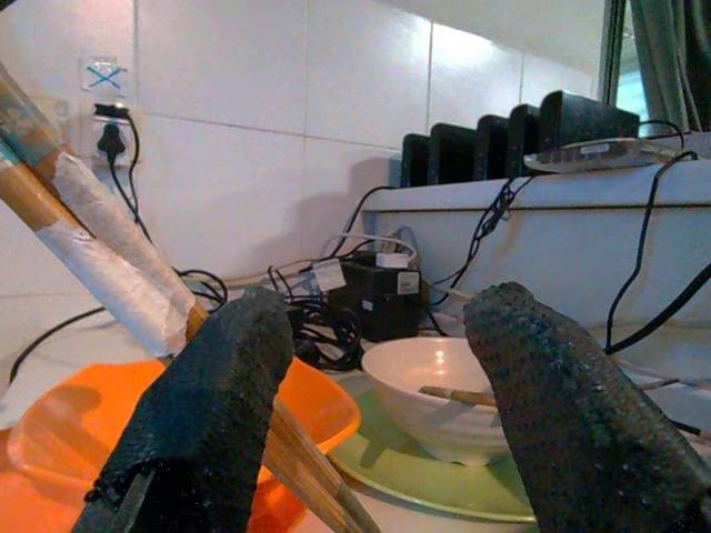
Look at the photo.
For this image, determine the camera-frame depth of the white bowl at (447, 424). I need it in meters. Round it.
0.29 m
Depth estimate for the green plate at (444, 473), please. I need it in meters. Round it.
0.31 m
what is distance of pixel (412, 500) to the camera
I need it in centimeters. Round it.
27 cm
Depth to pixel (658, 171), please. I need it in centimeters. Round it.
40 cm
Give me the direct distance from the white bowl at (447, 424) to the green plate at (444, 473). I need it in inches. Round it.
2 in
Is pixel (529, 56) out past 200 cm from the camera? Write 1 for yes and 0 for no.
0
